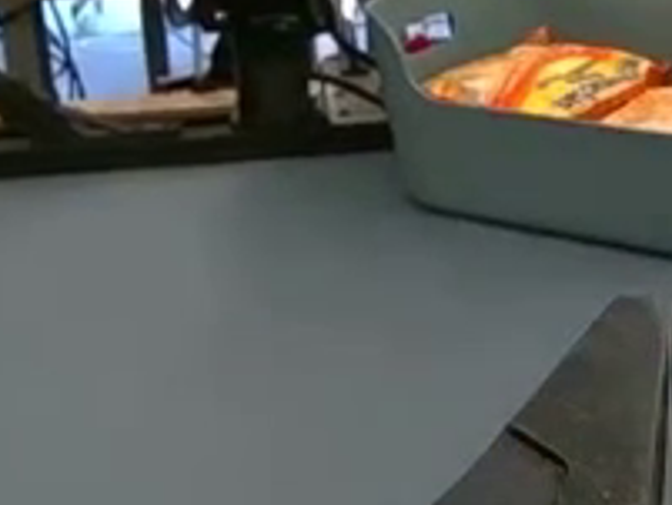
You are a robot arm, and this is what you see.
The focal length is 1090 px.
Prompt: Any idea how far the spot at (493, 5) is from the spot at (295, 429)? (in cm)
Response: It's about 39.8 cm.

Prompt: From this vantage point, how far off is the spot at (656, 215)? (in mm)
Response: About 544 mm from the camera.

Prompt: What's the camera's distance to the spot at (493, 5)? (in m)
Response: 0.716 m.

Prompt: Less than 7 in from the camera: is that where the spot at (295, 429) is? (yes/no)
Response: No

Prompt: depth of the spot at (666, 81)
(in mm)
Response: Close to 672 mm.

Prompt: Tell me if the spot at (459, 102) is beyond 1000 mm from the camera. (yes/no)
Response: No

